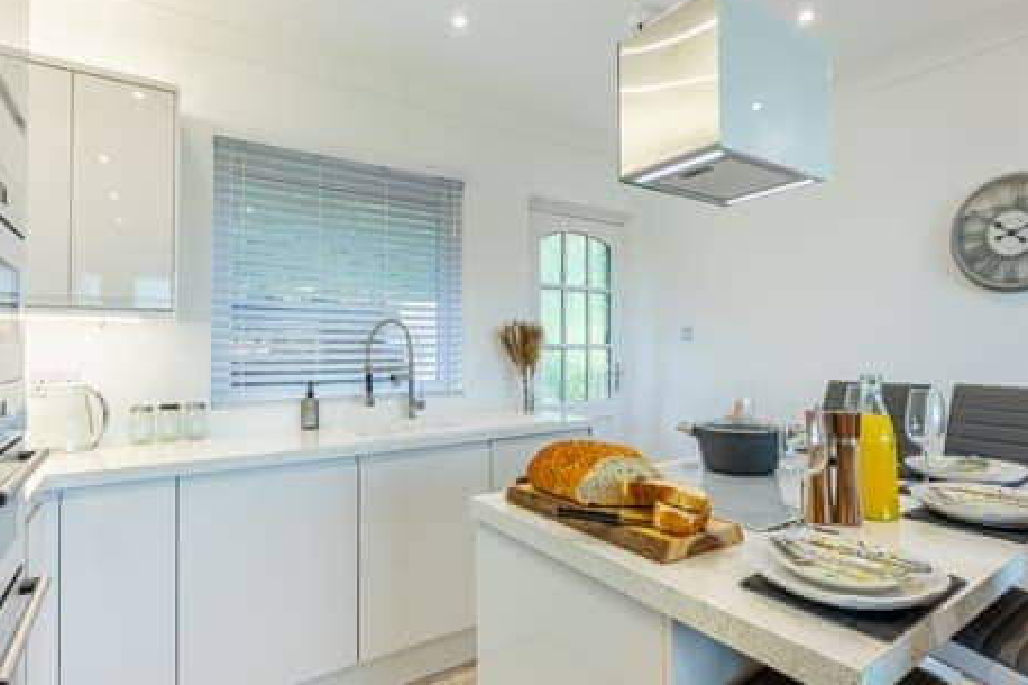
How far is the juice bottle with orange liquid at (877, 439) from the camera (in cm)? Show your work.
Opposite edges: (877, 378), (880, 522)
Physical size ~ 31.9 cm
Size in the image = sqrt((880 - 877)**2 + (522 - 378)**2) = 144 px
Focal length ~ 570 px
Distance = focal length * physical size / size in the image = 570 * 31.9 / 144 = 126.3 cm
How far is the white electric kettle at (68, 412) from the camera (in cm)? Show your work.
Opposite edges: (27, 415), (110, 415)
Physical size ~ 28.3 cm
Size in the image = 110 - 27 = 83 px
Distance = focal length * physical size / size in the image = 570 * 28.3 / 83 = 194.3 cm
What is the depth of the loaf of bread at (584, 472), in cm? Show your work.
Opposite edges: (529, 460), (658, 477)
Physical size ~ 27.0 cm
Size in the image = sqrt((658 - 529)**2 + (477 - 460)**2) = 130 px
Distance = focal length * physical size / size in the image = 570 * 27.0 / 130 = 118.4 cm
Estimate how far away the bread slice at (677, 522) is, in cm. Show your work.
Opposite edges: (651, 512), (707, 527)
Physical size ~ 10.3 cm
Size in the image = sqrt((707 - 651)**2 + (527 - 512)**2) = 58 px
Distance = focal length * physical size / size in the image = 570 * 10.3 / 58 = 101.2 cm
